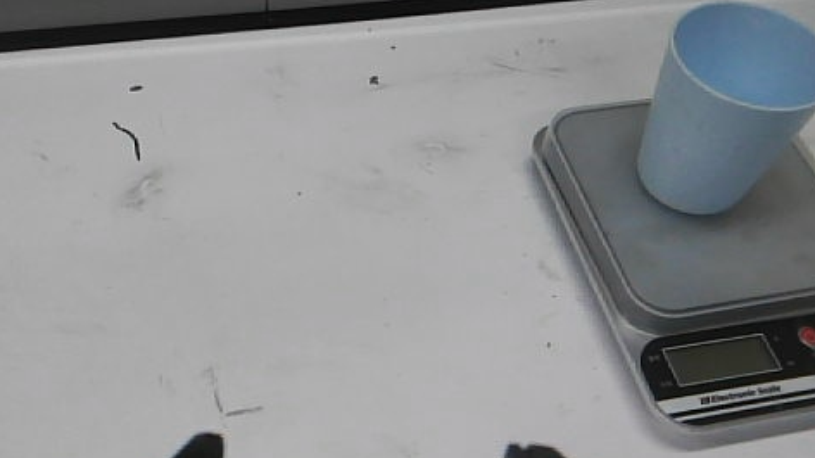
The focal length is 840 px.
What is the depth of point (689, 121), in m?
0.387
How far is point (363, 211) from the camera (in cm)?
47.3
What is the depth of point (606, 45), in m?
0.577
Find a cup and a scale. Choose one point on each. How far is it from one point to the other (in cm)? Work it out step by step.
Cup: at (746, 73), depth ~ 41.5 cm
Scale: at (753, 325), depth ~ 41.9 cm
Offset across the image ~ 12.3 cm
Depth offset = 41.9 - 41.5 = 0.4 cm
Total distance = sqrt(offset across the image**2 + depth offset**2) = sqrt(12.3**2 + 0.4**2) = 12.3 cm
